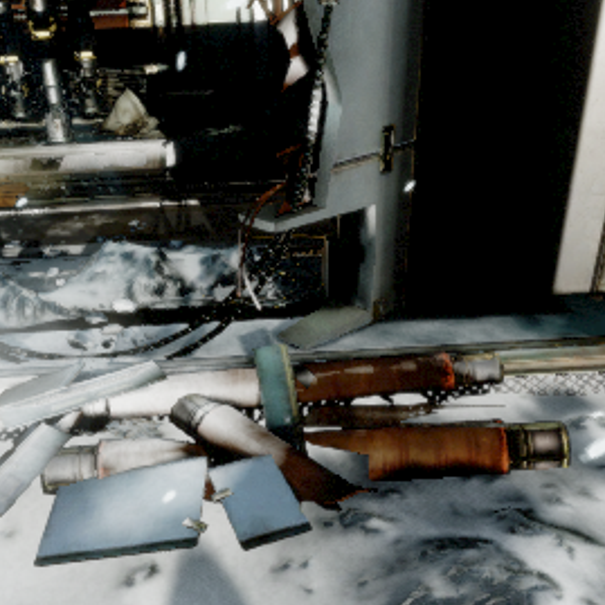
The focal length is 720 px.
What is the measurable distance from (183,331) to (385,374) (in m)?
1.26

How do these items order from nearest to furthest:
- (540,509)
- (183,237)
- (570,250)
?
(540,509) < (570,250) < (183,237)

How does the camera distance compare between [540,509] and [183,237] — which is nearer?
[540,509]

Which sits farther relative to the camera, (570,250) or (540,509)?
(570,250)

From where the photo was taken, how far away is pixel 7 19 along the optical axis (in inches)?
407

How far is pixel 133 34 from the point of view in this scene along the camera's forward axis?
12.2 metres

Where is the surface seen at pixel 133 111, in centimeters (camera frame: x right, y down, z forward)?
(-274, -296, 1167)

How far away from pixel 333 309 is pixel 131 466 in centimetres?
187

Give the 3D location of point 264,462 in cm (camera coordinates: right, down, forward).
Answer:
(-20, 80, 347)

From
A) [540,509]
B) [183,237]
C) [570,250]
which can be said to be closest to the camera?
[540,509]

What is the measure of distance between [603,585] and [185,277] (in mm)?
3685

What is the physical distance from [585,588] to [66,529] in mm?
2228

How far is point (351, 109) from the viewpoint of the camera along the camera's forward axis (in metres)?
4.14

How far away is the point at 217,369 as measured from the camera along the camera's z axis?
4.35 metres

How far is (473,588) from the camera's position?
8.72 ft

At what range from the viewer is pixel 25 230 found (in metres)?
8.42

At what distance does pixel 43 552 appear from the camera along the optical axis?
313 cm

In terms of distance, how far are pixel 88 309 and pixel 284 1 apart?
837 centimetres

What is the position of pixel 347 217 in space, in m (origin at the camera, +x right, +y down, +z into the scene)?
(0.26, -0.51, 4.73)

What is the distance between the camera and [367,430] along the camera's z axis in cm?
367

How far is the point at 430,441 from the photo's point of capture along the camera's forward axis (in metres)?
3.58

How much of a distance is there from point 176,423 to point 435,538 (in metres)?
1.67
